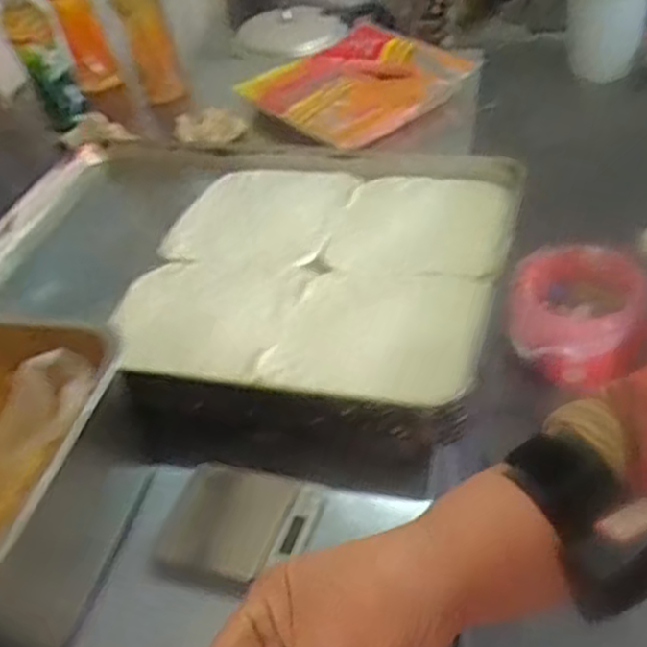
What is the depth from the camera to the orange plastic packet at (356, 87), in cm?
116.2
